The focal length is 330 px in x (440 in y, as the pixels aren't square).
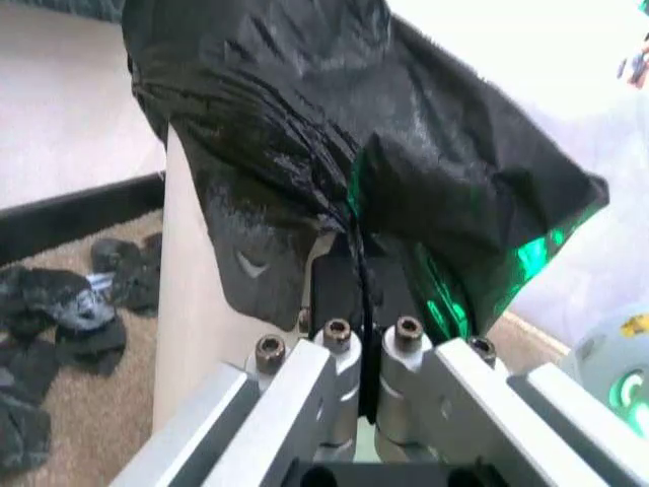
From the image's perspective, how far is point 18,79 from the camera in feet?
1.070

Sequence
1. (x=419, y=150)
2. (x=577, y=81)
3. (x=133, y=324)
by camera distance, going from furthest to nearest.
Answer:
(x=577, y=81) → (x=133, y=324) → (x=419, y=150)

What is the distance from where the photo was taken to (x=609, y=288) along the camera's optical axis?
681 mm

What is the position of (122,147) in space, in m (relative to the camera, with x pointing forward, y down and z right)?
(0.464, -0.103, -0.284)

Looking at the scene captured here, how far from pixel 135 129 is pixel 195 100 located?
0.413 metres

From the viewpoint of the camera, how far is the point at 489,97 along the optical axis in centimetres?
12.8

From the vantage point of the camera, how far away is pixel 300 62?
0.127 m

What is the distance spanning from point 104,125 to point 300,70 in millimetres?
411

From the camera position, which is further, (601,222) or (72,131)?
(601,222)

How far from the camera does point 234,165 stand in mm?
133

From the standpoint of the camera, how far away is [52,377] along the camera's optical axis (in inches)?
12.46

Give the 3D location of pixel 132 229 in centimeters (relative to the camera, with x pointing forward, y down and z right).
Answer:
(51.6, -1.8, -30.0)

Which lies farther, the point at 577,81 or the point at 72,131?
the point at 577,81

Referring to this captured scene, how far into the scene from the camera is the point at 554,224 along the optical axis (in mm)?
132

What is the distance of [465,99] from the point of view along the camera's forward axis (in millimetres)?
130

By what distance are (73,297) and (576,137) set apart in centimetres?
82.8

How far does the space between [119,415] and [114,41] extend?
0.322 meters
